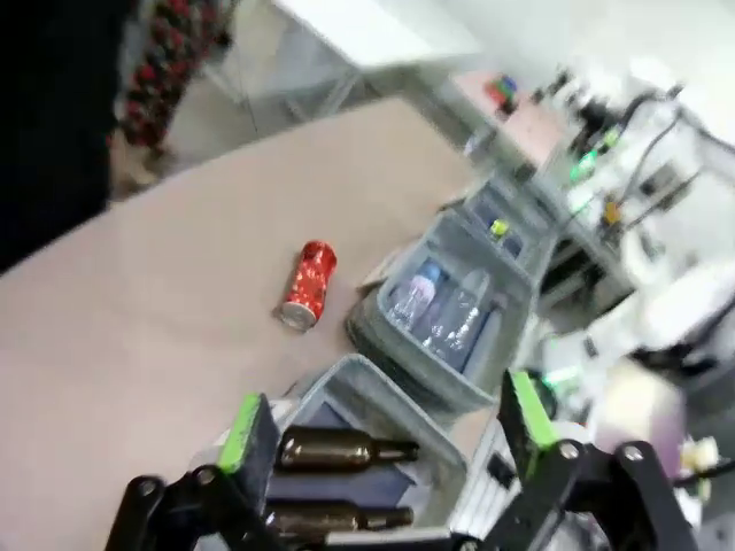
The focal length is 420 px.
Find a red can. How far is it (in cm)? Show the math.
Pixel: (302, 309)
Endpoints: (293, 279), (325, 290)
Apparent size = sqrt((325 - 293)**2 + (290 - 279)**2) = 34 px
Actual size ~ 4.3 cm
Distance = focal length * actual size / apparent size = 420 * 4.3 / 34 = 53.1 cm
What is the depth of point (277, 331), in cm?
51.8
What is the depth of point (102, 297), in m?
0.409
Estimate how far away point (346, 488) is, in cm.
45.5
